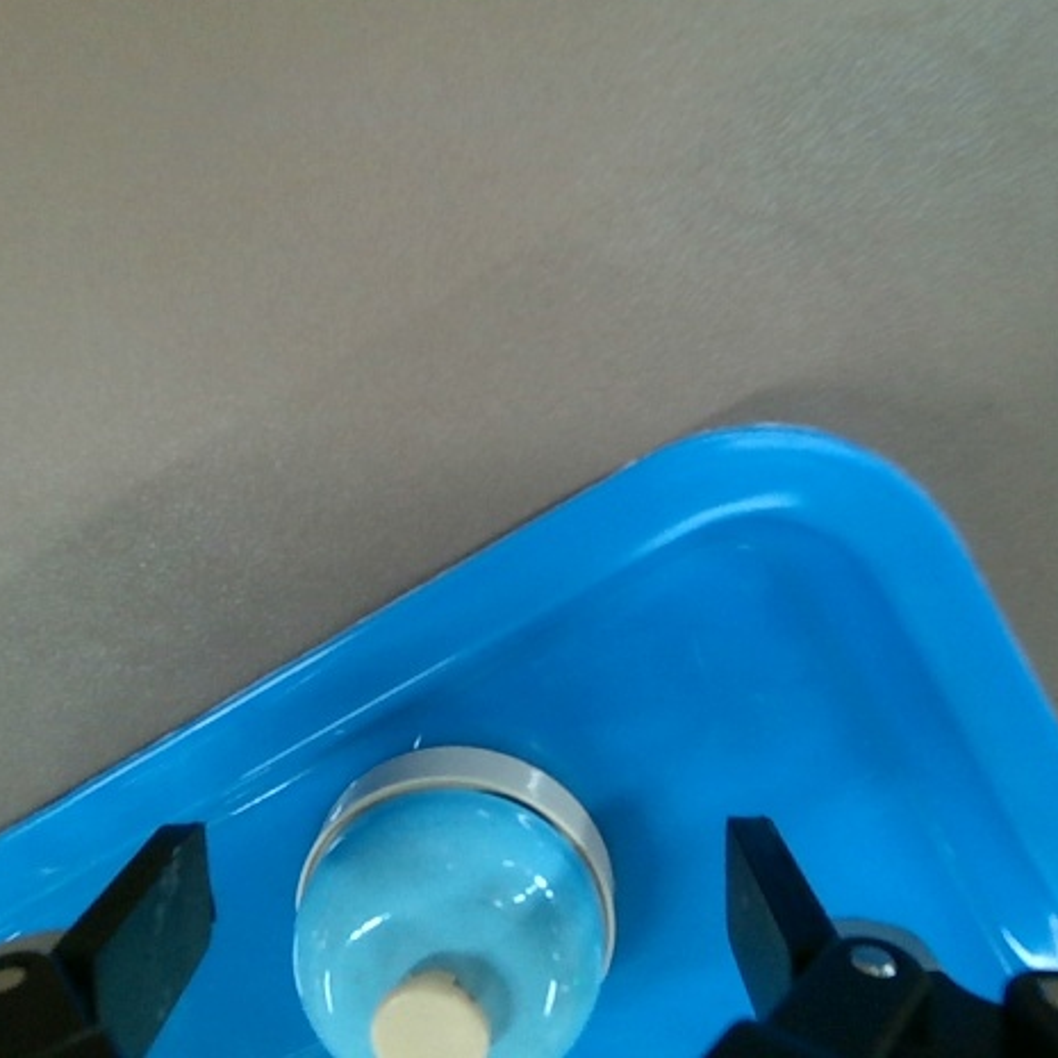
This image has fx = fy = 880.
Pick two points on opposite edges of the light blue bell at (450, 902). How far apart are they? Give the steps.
Actual size ≈ 6.0 cm
Edges: (296, 902), (613, 902)
Apparent size = 613 − 296 = 317 px
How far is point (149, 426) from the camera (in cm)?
17.7
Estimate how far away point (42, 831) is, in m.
0.163
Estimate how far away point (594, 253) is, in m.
0.166
